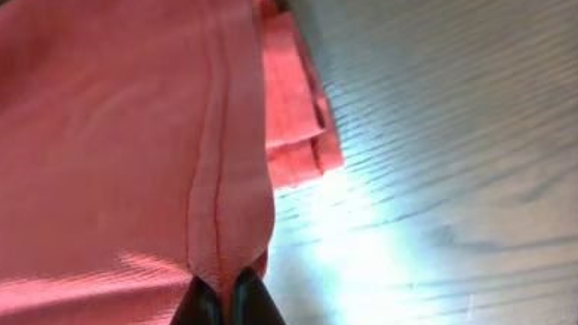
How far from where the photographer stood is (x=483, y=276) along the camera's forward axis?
1.098 feet

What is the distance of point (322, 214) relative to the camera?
0.294 m

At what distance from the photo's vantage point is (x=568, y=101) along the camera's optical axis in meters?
0.263

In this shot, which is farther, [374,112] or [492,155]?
[492,155]

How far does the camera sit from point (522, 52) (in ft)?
0.804

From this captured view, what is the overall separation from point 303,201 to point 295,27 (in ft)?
0.361

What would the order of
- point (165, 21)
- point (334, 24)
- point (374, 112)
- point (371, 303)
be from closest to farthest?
point (165, 21), point (334, 24), point (374, 112), point (371, 303)

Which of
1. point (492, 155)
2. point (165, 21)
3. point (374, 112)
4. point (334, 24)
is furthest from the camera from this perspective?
point (492, 155)

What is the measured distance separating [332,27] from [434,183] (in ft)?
0.372

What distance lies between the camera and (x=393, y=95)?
25.2cm

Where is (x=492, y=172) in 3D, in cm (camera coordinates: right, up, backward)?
(11.2, -0.5, -28.6)

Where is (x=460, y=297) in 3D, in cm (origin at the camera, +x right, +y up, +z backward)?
(11.2, -8.9, -34.5)

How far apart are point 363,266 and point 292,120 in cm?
13.7

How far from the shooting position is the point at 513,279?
338 millimetres

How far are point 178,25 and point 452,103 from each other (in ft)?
0.476

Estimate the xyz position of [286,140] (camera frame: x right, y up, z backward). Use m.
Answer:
(-0.002, 0.011, -0.231)

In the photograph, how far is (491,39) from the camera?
0.239 meters

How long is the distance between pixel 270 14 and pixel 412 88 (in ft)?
0.275

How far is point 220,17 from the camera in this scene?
19.8 cm

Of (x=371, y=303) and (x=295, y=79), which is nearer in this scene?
(x=295, y=79)

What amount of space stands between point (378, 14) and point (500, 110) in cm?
8.7

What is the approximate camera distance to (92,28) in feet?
0.664

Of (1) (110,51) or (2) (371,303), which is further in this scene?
(2) (371,303)
